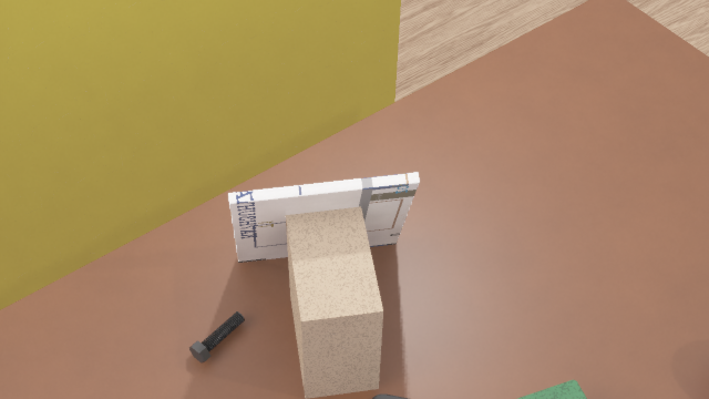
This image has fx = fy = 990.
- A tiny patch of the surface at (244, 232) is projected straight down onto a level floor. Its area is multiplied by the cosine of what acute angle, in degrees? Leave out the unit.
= 69
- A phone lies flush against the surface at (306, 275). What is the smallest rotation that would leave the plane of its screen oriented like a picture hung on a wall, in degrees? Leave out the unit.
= 90
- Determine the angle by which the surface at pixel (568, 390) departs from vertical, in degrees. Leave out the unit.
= 90
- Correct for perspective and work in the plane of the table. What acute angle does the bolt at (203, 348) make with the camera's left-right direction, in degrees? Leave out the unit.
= 49
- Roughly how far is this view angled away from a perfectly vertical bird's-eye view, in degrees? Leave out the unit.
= 41
